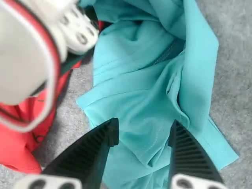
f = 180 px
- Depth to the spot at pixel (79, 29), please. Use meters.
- about 0.075 m
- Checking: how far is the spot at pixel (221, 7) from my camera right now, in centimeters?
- about 18.5 cm
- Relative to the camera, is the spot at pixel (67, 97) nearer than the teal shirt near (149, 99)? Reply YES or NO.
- NO
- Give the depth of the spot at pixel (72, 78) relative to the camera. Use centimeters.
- about 21.4 cm
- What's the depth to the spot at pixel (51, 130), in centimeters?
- about 22.4 cm
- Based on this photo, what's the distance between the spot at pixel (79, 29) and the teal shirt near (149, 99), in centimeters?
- about 11.2 cm
